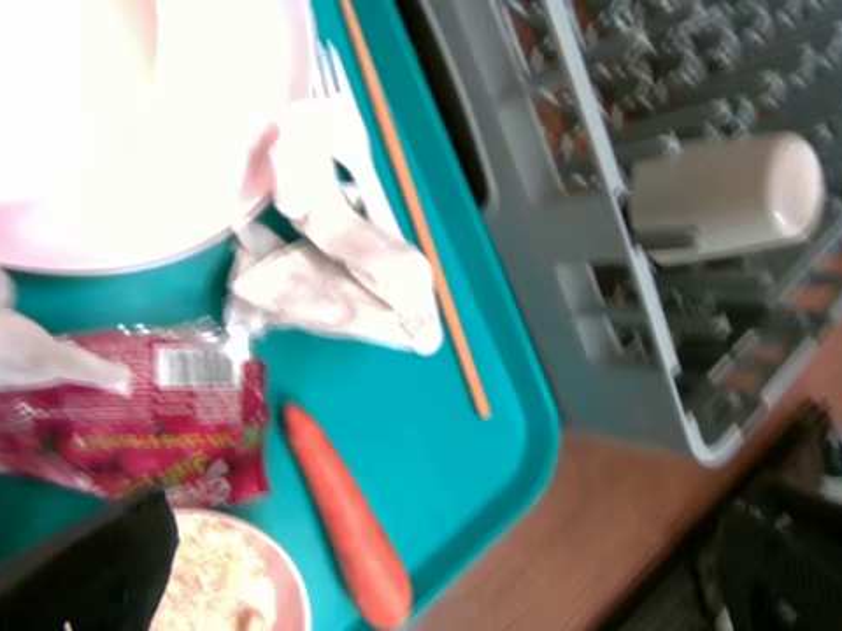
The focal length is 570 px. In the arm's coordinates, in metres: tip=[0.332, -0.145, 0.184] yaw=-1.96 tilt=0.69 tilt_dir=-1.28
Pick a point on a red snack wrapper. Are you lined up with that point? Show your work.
Red snack wrapper: at (171, 435)
Going straight down, the gripper lands at: (227, 381)
Gap right in the picture ≈ -0.022 m
Gap up in the picture ≈ -0.021 m
Picture right, in the arm's axes = (cos(yaw), sin(yaw)) = (cos(-1.96), sin(-1.96)) = (-0.379, -0.925)
Picture up, in the arm's axes = (-sin(yaw), cos(yaw)) = (0.925, -0.379)
Move = gap right × picture right + gap up × picture up = -0.022 × (-0.379, -0.925) + (-0.021) × (0.925, -0.379) = (-0.011, 0.028) m
Goal = tip + move = (0.332, -0.145) + (-0.011, 0.028) = (0.321, -0.117) m
Distance to move = √((-0.011)² + 0.028²) = 0.030 m
Lined up (within 0.02 m)? 0.030 ≥ 0.02, so no
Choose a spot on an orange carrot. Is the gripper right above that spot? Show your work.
Orange carrot: at (378, 581)
Going straight down, the gripper lands at: (227, 381)
Gap right in the picture ≈ 0.070 m
Gap up in the picture ≈ -0.104 m
Picture right, in the arm's axes = (cos(yaw), sin(yaw)) = (cos(-1.96), sin(-1.96)) = (-0.379, -0.925)
Picture up, in the arm's axes = (-sin(yaw), cos(yaw)) = (0.925, -0.379)
Move = gap right × picture right + gap up × picture up = 0.070 × (-0.379, -0.925) + (-0.104) × (0.925, -0.379) = (-0.123, -0.025) m
Goal = tip + move = (0.332, -0.145) + (-0.123, -0.025) = (0.209, -0.170) m
Distance to move = √((-0.123)² + (-0.025)²) = 0.126 m
Lined up (within 0.02 m)? 0.126 ≥ 0.02, so no
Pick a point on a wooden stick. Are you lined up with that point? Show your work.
Wooden stick: at (385, 120)
Going straight down, the gripper lands at: (227, 381)
Gap right in the picture ≈ 0.080 m
Gap up in the picture ≈ 0.126 m
Picture right, in the arm's axes = (cos(yaw), sin(yaw)) = (cos(-1.96), sin(-1.96)) = (-0.379, -0.925)
Picture up, in the arm's axes = (-sin(yaw), cos(yaw)) = (0.925, -0.379)
Move = gap right × picture right + gap up × picture up = 0.080 × (-0.379, -0.925) + 0.126 × (0.925, -0.379) = (0.086, -0.122) m
Goal = tip + move = (0.332, -0.145) + (0.086, -0.122) = (0.418, -0.267) m
Distance to move = √(0.086² + (-0.122)²) = 0.149 m
Lined up (within 0.02 m)? 0.149 ≥ 0.02, so no
